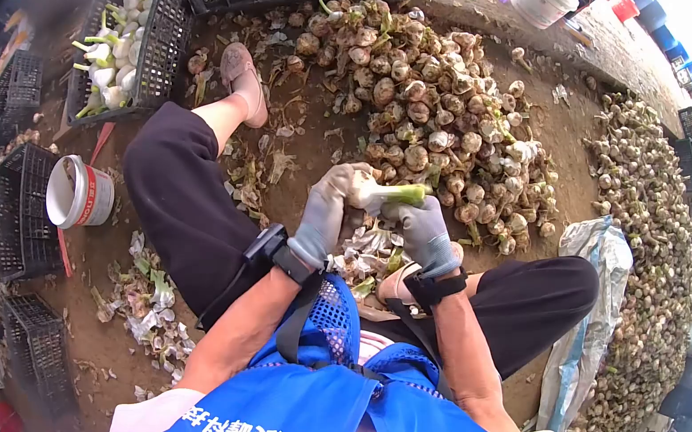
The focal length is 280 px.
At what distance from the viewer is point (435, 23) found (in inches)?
27.05

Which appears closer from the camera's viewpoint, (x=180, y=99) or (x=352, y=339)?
(x=352, y=339)

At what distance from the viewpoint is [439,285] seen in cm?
33.2

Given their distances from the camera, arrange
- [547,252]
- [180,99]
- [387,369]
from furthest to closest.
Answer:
[547,252]
[180,99]
[387,369]

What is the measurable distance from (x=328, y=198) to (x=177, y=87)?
0.63 m

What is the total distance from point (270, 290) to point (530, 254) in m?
0.76

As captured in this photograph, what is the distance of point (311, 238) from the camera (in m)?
0.33

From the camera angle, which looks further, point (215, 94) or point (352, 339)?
point (215, 94)

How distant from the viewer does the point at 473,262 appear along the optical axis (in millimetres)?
672

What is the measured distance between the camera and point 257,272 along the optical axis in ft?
1.09

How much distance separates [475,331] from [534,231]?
57.9cm

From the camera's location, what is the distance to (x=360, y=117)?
2.223 ft

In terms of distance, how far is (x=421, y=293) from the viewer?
0.36 meters

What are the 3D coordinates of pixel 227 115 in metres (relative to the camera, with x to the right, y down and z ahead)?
(-0.226, -0.190, 0.464)

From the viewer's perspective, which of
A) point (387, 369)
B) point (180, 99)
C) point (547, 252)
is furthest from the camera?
point (547, 252)

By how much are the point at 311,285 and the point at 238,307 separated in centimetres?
10.5

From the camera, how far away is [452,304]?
315mm

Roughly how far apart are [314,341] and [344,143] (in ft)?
1.64

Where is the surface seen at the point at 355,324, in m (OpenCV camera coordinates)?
(0.010, 0.129, 0.312)

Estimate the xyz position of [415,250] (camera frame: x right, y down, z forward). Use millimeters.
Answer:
(90, 44, 348)

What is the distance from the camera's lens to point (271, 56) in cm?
63.0

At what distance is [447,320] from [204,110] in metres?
0.50
